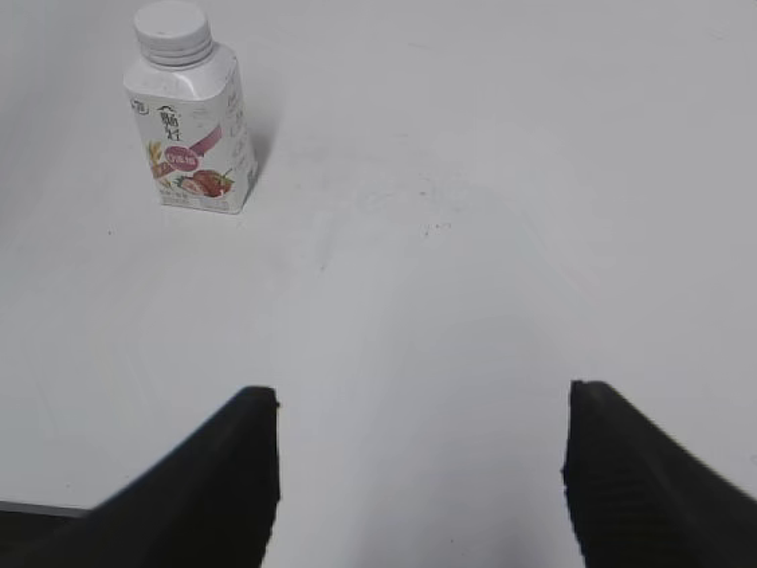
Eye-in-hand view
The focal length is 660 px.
Question: Report fingertip-to-bottle range. Answer in inches.
Answer: 12.6

Question: How far ahead, along the approach direction, is the white cap from the gripper fingers (inches)?
Answer: 11.3

Question: how far is the white cap off the gripper centerline, left or right (inches)? Count right as positive.
Answer: -5.1

